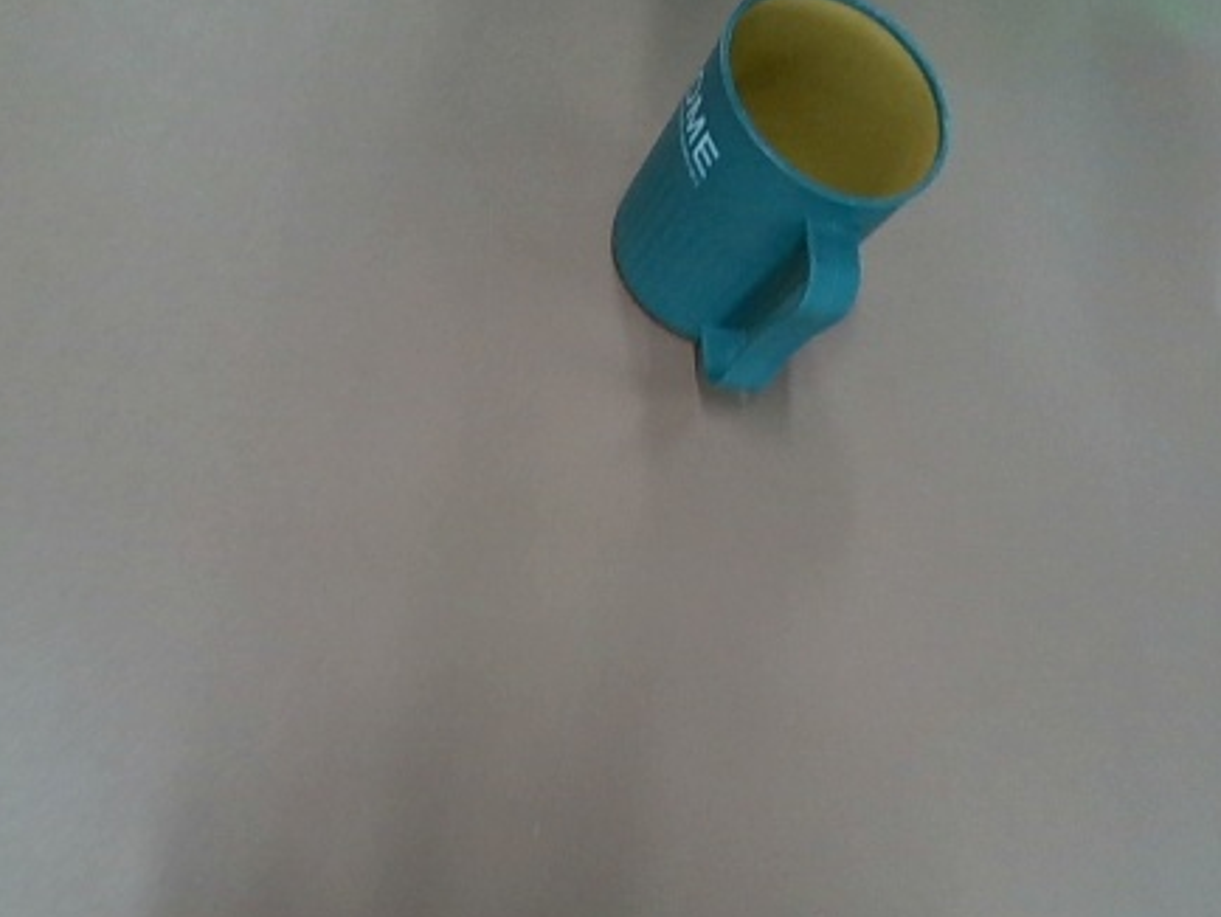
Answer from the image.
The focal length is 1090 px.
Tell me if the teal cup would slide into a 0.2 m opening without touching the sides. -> Yes
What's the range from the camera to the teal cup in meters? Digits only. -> 0.381
